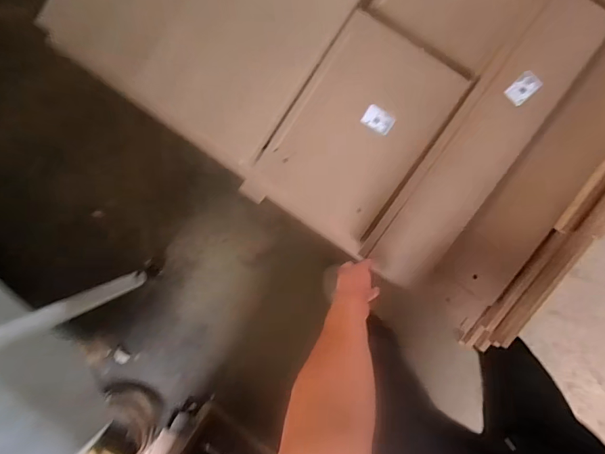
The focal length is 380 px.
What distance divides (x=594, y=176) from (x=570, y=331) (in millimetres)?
741

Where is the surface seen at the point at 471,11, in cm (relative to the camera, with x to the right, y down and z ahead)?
(34.0, -43.4, 73.7)

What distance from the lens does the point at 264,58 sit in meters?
0.853

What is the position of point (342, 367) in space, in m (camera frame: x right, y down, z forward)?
(0.049, 0.172, 0.465)

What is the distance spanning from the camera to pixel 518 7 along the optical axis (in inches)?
28.39

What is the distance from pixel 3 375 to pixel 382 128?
0.967 m

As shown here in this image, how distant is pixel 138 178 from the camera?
173.1 cm

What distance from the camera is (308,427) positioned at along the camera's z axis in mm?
391

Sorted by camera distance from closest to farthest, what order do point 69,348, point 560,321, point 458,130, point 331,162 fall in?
point 458,130 → point 331,162 → point 69,348 → point 560,321

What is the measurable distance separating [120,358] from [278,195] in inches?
41.79

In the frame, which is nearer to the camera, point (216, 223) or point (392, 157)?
point (392, 157)

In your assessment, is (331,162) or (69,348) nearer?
(331,162)

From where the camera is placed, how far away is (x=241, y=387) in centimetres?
150.7

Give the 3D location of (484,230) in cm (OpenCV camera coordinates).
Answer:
(38.4, 0.7, 78.0)

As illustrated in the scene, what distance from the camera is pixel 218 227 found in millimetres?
1403

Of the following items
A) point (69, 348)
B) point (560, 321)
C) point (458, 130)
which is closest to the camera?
point (458, 130)

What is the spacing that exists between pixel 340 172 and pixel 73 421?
3.405 ft

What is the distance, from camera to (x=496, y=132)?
0.746 meters

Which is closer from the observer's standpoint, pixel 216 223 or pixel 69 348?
pixel 69 348

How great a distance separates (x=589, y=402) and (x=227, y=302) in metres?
1.309

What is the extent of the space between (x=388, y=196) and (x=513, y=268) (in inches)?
11.95

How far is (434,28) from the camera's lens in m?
0.759

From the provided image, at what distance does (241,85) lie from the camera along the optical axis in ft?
2.787
